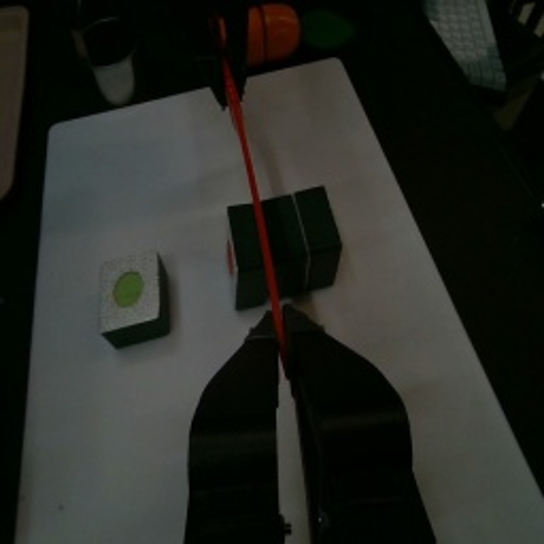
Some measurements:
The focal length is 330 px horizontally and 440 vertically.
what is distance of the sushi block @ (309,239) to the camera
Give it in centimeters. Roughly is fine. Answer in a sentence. The z-distance from the camera to the sushi block @ (309,239) is 19 cm.
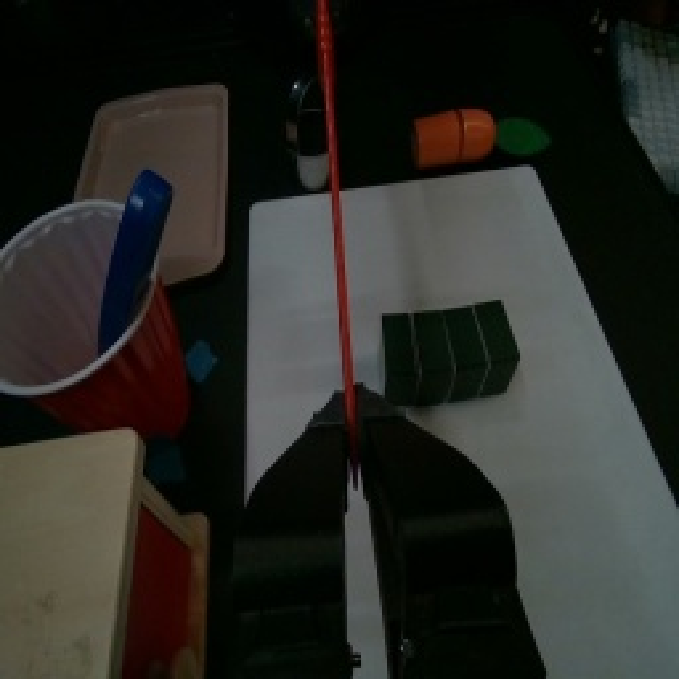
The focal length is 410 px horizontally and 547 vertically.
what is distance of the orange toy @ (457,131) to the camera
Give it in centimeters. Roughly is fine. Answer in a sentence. The z-distance from the camera to the orange toy @ (457,131) is 37 cm.
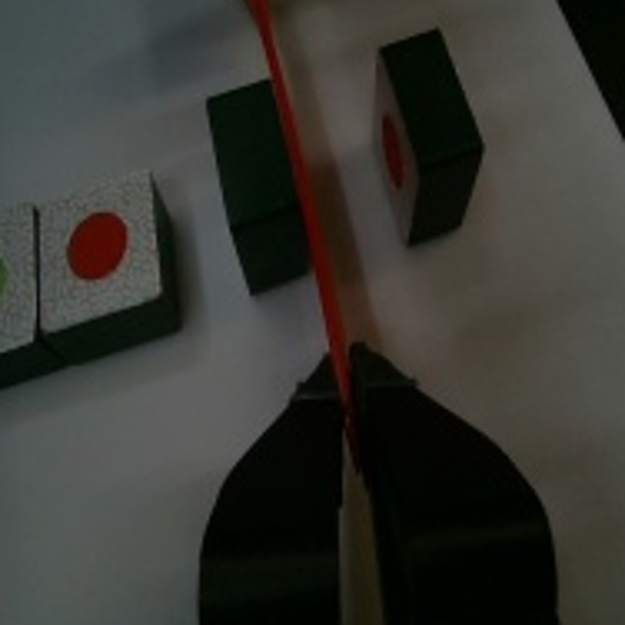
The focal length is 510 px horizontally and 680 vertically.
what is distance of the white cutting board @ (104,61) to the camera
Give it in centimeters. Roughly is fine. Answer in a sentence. The z-distance from the camera to the white cutting board @ (104,61) is 18 cm.
